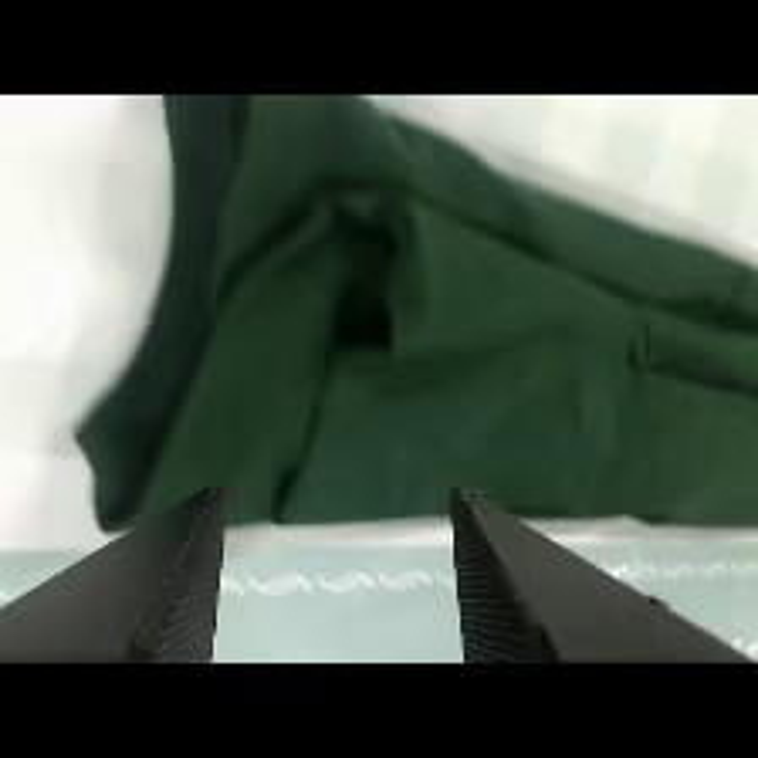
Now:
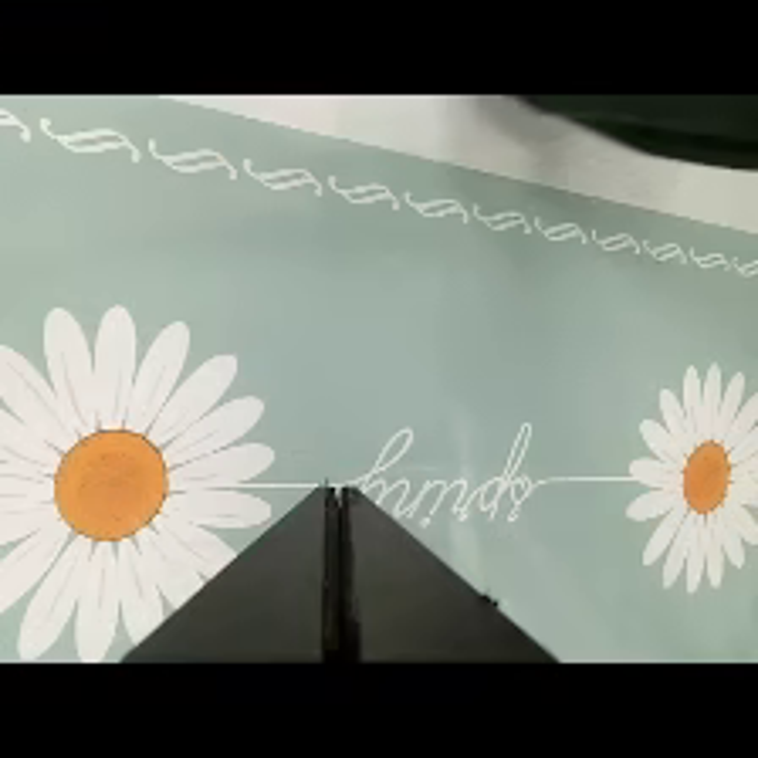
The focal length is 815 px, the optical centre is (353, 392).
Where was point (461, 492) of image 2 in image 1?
out of view
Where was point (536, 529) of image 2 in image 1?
out of view
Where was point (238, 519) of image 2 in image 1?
out of view
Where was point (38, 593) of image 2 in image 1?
out of view
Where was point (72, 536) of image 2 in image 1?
out of view
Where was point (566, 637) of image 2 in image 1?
out of view
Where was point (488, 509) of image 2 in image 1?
out of view
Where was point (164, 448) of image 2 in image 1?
out of view
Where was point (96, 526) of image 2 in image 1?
out of view
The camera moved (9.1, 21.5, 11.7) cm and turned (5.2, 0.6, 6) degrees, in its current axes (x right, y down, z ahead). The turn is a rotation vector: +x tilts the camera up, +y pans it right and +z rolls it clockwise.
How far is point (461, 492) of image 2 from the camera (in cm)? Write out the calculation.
Same point in image 1: out of view, so can't triangulate
Depth: about 35.1 cm
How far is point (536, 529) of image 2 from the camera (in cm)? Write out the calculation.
Same point in image 1: out of view, so can't triangulate
Depth: about 37.4 cm
